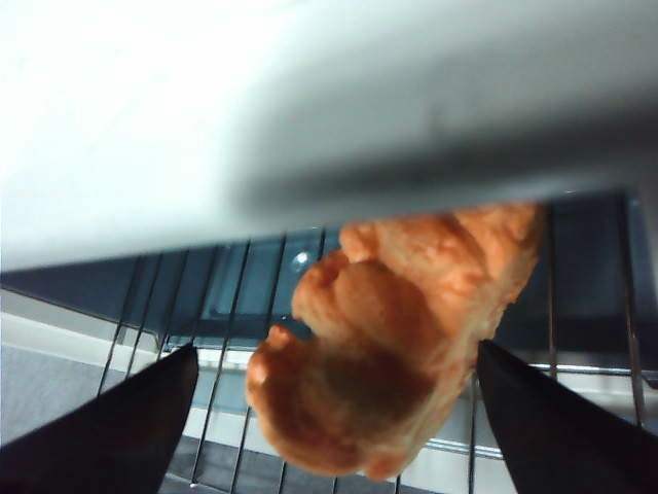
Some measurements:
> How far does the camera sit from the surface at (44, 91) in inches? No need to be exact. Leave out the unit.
3
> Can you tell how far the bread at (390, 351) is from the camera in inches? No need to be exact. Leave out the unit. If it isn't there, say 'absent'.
4
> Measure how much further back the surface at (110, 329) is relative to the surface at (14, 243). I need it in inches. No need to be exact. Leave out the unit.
7
